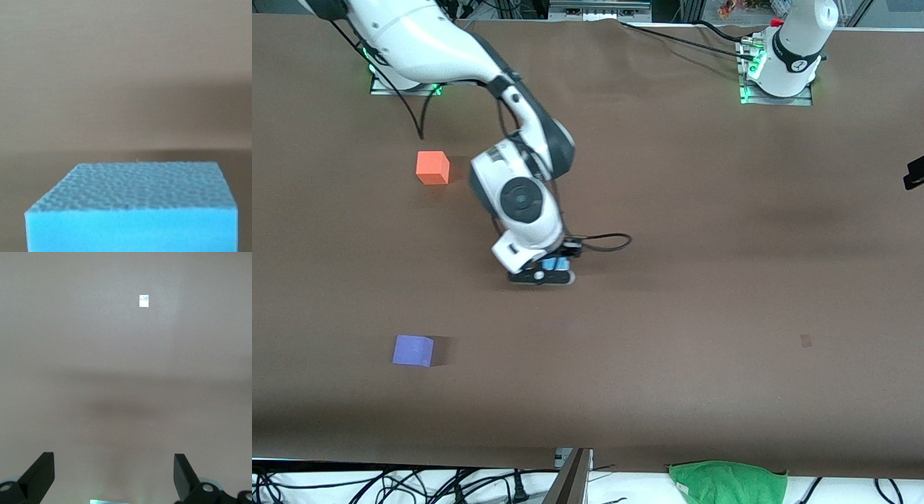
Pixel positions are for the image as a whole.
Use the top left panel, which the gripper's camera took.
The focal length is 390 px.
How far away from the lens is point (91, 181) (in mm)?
141

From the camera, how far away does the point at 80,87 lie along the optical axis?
219mm

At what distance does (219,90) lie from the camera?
207 mm

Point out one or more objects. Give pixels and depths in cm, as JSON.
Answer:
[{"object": "blue block", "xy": [132, 236], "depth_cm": 10.9}]

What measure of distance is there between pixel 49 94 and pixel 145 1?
7.4cm

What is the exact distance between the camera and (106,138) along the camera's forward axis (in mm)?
224

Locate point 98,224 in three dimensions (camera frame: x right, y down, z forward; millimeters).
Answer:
(-7, 27, 110)

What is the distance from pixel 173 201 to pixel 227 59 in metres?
0.11

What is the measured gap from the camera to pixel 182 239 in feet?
0.35

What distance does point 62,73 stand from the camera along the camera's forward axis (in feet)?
0.72

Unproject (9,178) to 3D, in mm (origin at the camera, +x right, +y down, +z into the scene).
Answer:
(-68, 31, 239)

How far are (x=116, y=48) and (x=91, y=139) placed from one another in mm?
54

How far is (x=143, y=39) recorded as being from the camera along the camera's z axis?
20.7cm

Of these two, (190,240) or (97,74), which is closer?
(190,240)

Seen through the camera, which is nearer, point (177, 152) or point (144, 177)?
point (144, 177)

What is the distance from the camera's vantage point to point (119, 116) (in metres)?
0.22

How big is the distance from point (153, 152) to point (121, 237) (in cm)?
11.4

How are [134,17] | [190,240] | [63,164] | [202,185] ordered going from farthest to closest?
[63,164], [134,17], [202,185], [190,240]
